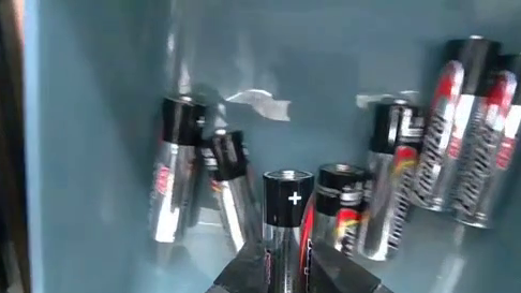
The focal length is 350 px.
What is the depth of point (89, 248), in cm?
10.6
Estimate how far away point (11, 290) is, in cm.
13.0
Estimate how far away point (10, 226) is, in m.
0.124
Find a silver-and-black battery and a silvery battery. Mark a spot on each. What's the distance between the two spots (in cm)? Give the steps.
Silver-and-black battery: at (511, 102), depth ≈ 9.3 cm
Silvery battery: at (455, 114), depth ≈ 9.8 cm
Offset across the image ≈ 1.3 cm
Depth offset = 9.8 - 9.3 = 0.5 cm
Straight-line distance = √(offset across the image² + depth offset²) = √(1.3² + 0.5²) = 1.4 cm
